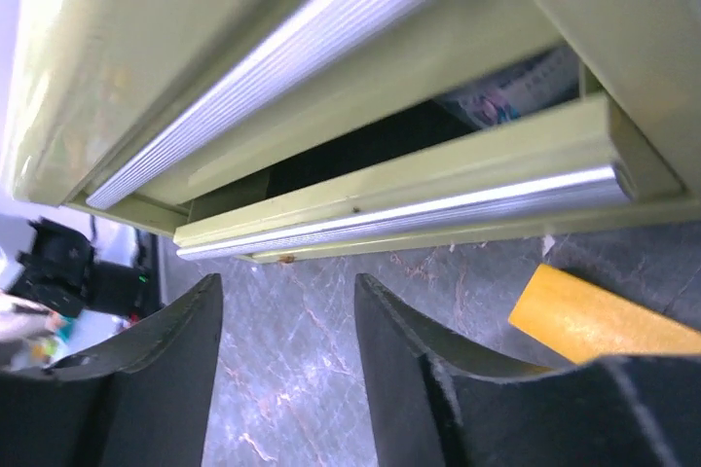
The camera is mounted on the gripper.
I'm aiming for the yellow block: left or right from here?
Right, I think.
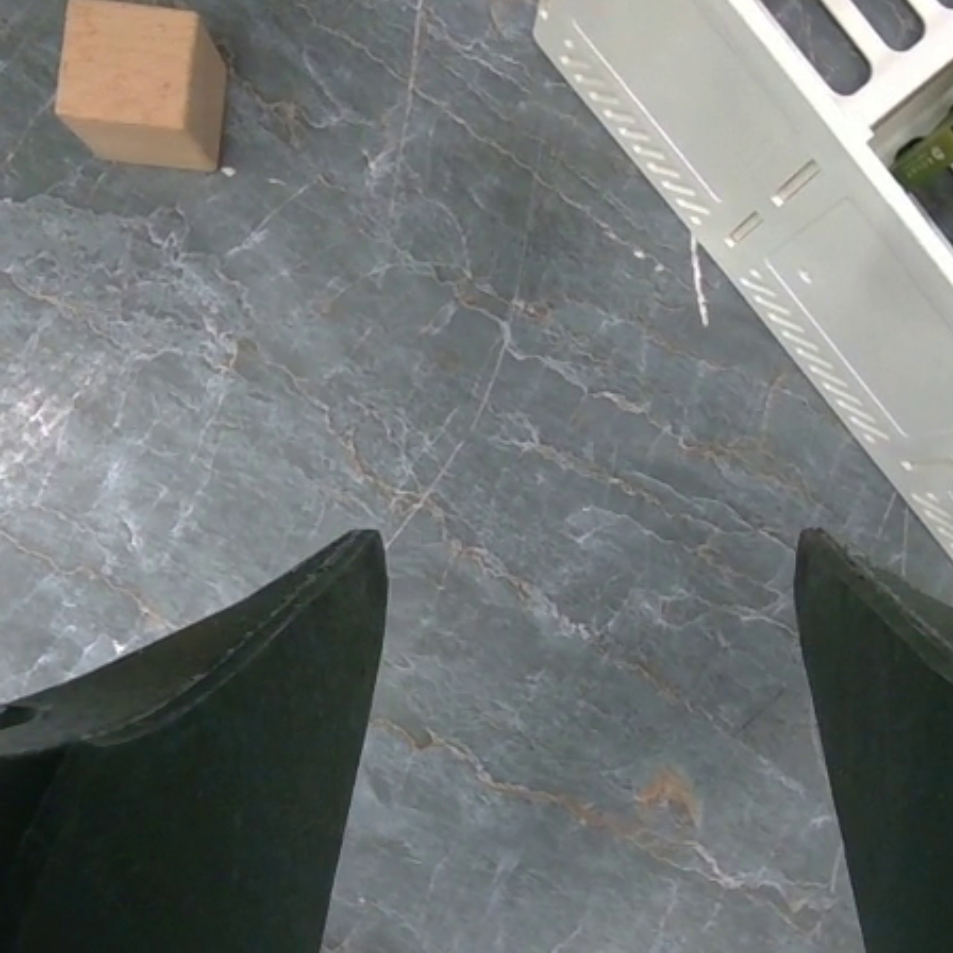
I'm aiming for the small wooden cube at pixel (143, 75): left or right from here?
Left, I think.
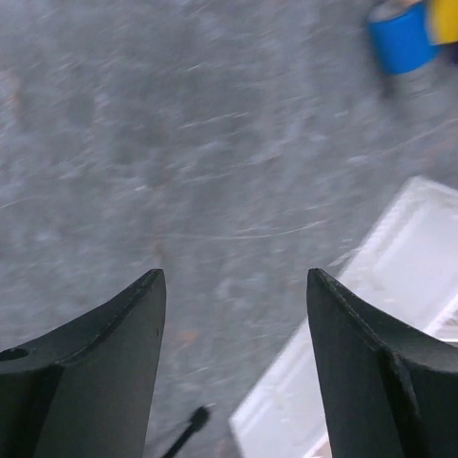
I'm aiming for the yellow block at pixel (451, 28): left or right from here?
Right, I think.
